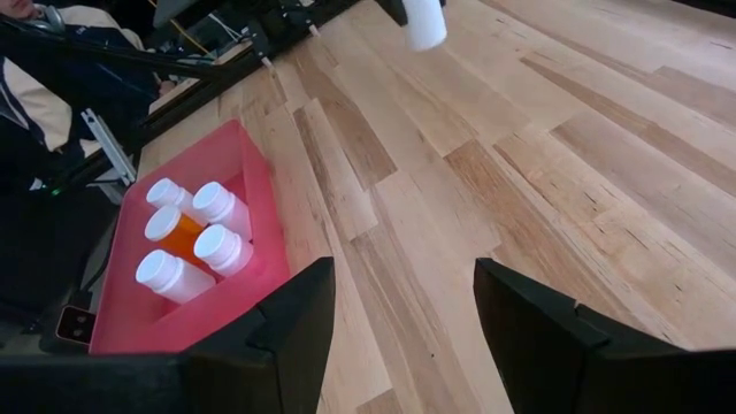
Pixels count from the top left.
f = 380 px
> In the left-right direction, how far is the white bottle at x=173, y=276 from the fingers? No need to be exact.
Left: 21 centimeters
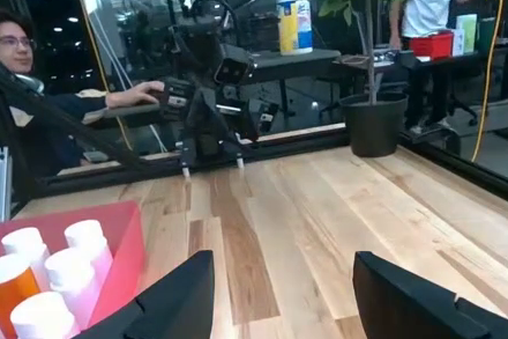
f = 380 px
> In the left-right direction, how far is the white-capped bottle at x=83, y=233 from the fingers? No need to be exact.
Left: 18 centimeters
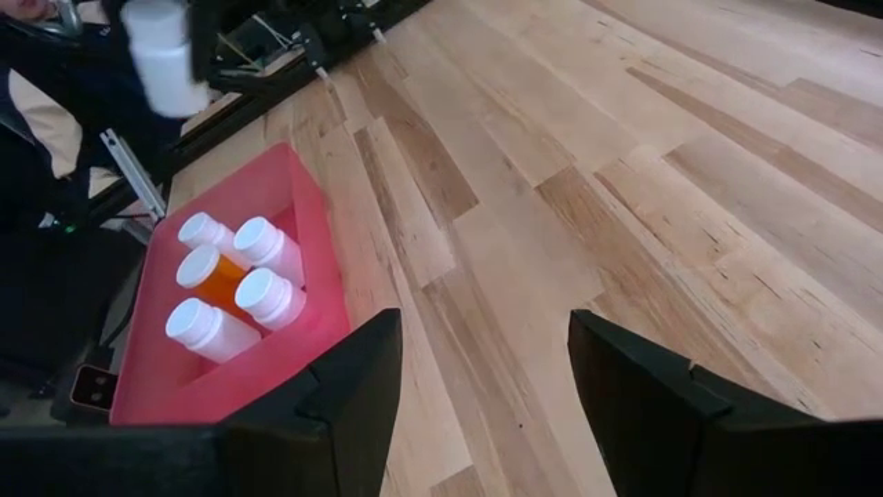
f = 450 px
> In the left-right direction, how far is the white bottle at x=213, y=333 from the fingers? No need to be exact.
Left: 20 centimeters
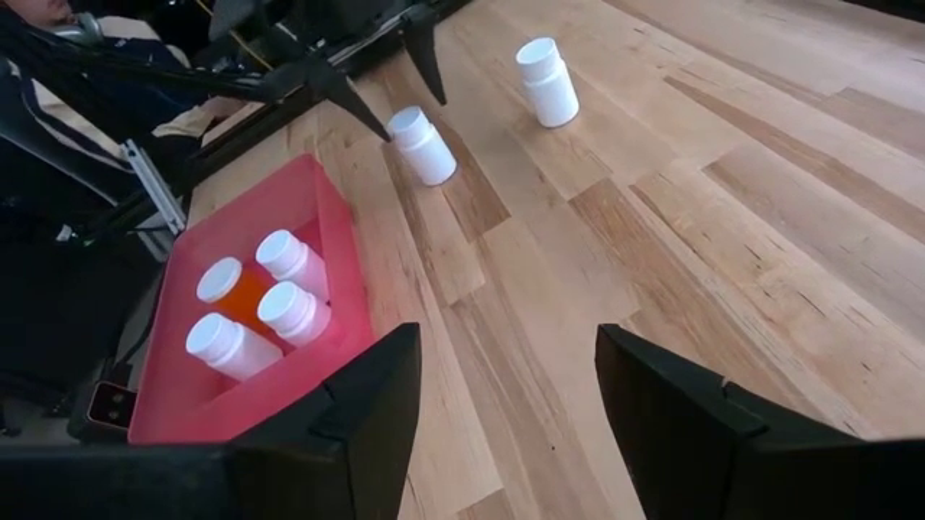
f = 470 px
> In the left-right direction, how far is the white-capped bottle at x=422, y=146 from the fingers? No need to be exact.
Left: 5 centimeters
